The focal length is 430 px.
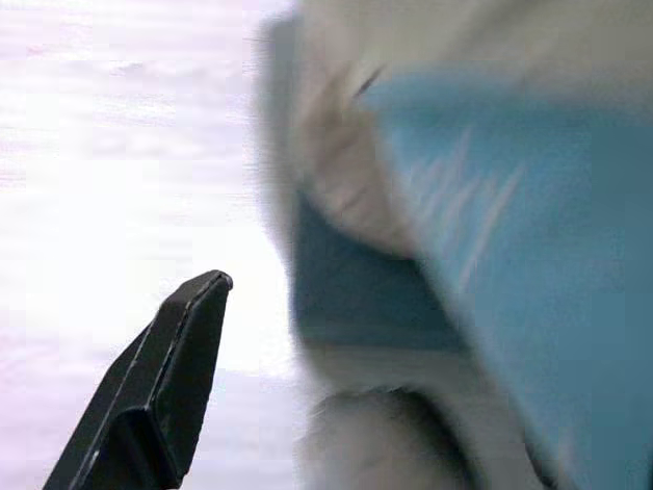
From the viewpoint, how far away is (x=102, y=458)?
0.066 meters

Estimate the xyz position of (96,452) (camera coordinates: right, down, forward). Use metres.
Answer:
(-0.036, 0.032, 0.066)

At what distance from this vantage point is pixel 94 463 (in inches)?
2.57

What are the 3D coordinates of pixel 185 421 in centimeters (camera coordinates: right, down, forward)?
(-2.7, 3.3, 8.0)

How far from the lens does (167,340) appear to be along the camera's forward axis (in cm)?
8.2

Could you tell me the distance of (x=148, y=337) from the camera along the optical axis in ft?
0.276

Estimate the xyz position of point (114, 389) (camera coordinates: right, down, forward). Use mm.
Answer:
(-37, 26, 75)

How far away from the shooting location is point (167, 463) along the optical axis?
7.6 cm

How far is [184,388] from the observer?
8.1 centimetres

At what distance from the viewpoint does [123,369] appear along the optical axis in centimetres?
7.9

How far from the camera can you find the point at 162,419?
0.074m

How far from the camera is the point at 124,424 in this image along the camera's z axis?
0.232ft
